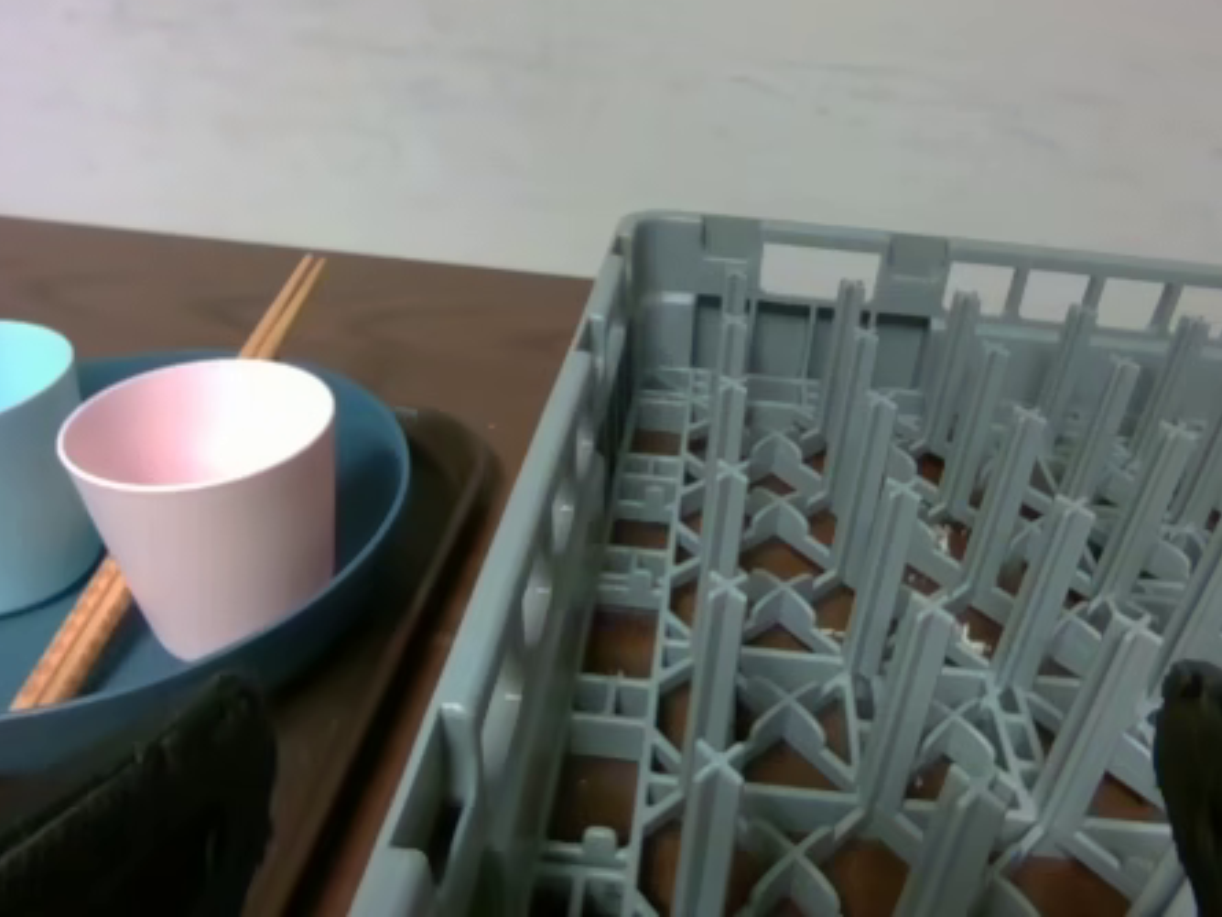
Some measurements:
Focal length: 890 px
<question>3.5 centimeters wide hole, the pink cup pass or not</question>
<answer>no</answer>
